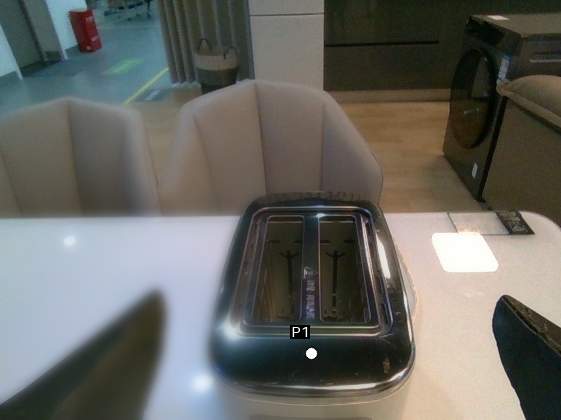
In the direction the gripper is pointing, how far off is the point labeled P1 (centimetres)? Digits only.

11.4

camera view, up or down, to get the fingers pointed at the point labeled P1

down

